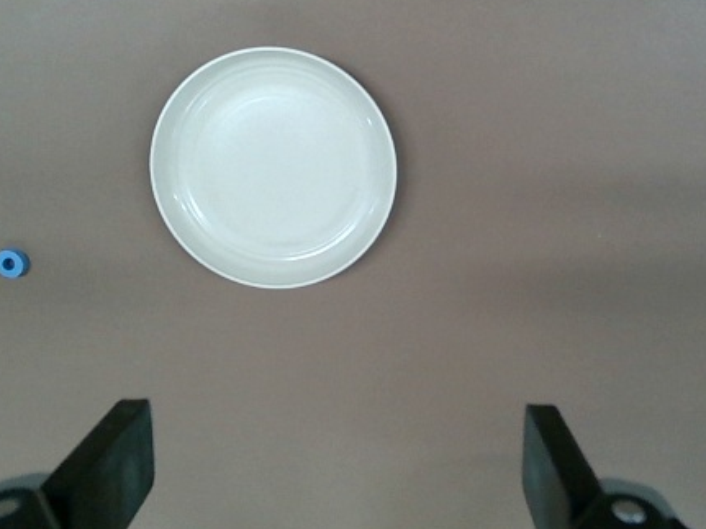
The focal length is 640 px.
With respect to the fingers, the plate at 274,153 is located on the left.
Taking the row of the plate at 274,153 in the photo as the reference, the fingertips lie below it.
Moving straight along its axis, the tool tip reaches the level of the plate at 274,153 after 37.5 cm.
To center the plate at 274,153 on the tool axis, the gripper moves 7.9 cm left and 4.6 cm up.
